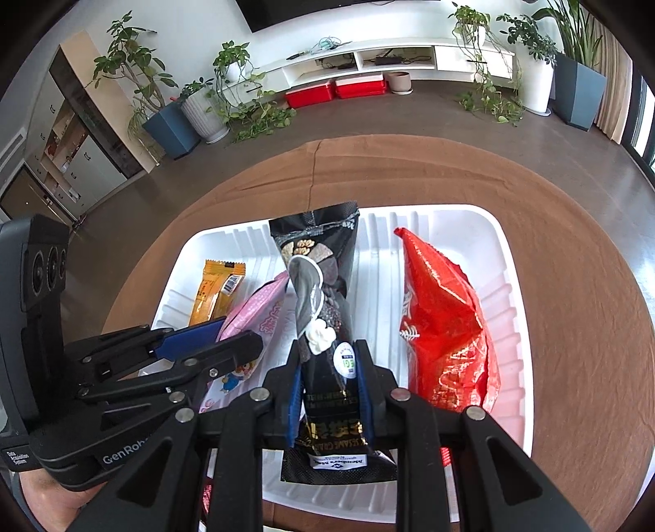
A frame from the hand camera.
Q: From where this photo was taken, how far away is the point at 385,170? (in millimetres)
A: I'd estimate 229 millimetres.
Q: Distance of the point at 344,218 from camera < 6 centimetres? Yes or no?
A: No.
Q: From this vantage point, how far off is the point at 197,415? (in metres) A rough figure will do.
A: Approximately 0.06 metres.
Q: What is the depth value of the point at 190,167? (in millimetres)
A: I'd say 1610 millimetres.
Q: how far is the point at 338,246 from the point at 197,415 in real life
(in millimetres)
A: approx 94 millimetres
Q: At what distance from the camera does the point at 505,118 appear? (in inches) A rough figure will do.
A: Looks like 36 inches.
